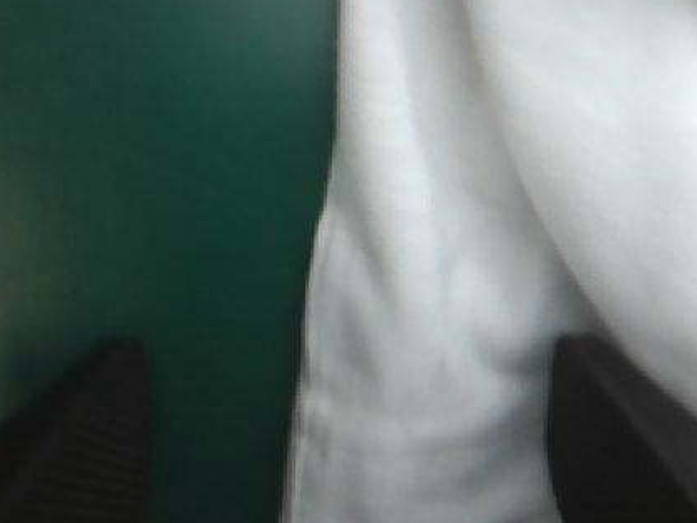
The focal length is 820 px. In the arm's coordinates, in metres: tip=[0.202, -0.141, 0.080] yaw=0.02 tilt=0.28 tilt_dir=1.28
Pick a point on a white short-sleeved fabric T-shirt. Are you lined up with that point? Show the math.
White short-sleeved fabric T-shirt: pixel (611, 88)
Where the gripper would land: (359, 395)
Error right in the picture ~ 0.035 m
Error up in the picture ~ 0.043 m
Picture right, in the arm's axes = (cos(yaw), sin(yaw)) = (cos(0.02), sin(0.02)) = (1.000, 0.020)
Picture up, in the arm's axes = (-sin(yaw), cos(yaw)) = (-0.020, 1.000)
Move = error right * picture right + error up * picture up = 0.035 * (1.000, 0.020) + 0.043 * (-0.020, 1.000) = (0.034, 0.044) m
Target = tip + move = (0.202, -0.141) + (0.034, 0.044) = (0.236, -0.097) m
Distance to move = sqrt(0.034**2 + 0.044**2) = 0.056 m
Lined up (within 0.02 m)? 0.056 >= 0.02, so no
